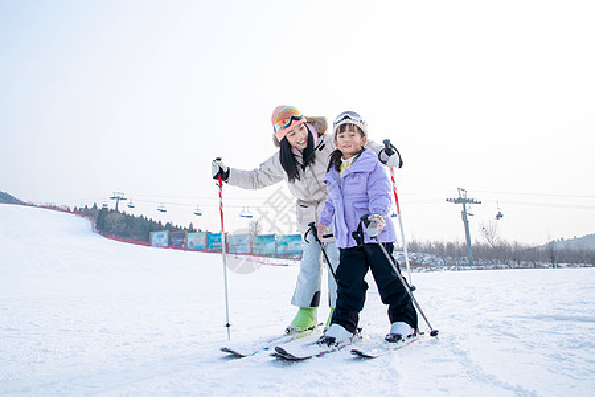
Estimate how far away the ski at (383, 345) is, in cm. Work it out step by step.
Edges: (352, 354), (424, 334)
Physical size: about 39.3 cm
Size in pixels = sqrt((424 - 352)^2 + (354 - 334)^2) = 75 px
Focal length: about 330 px
Distance = focal length * physical size / size in pixels = 330 * 39.3 / 75 = 172.9 cm
